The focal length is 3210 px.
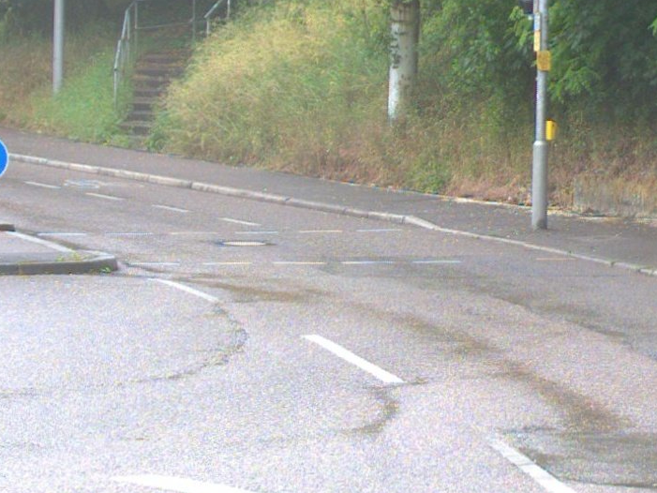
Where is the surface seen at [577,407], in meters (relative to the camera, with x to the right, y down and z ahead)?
(1.34, 0.86, 17.29)

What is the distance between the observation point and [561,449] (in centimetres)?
1557

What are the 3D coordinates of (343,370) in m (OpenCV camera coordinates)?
(0.09, 0.75, 19.58)

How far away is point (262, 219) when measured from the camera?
1412 inches

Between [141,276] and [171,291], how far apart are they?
2.72 m

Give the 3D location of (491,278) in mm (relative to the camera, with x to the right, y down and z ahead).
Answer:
(1435, 285, 28303)

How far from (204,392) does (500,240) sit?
15136 mm

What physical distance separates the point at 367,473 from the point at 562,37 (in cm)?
1946

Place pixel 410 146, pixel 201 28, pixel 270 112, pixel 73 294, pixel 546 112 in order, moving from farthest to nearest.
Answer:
pixel 201 28, pixel 270 112, pixel 410 146, pixel 546 112, pixel 73 294

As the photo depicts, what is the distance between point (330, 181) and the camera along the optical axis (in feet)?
134

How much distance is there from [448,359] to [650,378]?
1.55 metres

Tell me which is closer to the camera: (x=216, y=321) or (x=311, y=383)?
(x=311, y=383)

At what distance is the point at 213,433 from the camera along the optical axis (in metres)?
16.2

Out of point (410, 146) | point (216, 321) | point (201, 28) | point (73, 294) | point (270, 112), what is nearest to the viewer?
point (216, 321)

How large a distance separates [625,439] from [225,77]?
30381 mm

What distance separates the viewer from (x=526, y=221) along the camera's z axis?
34824 millimetres

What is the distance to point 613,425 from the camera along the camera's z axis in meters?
16.5

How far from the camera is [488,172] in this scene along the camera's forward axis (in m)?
39.2

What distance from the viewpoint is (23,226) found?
3336 cm

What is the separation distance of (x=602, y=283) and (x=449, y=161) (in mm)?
12787

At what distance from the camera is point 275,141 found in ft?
147

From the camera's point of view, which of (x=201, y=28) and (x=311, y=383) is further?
(x=201, y=28)
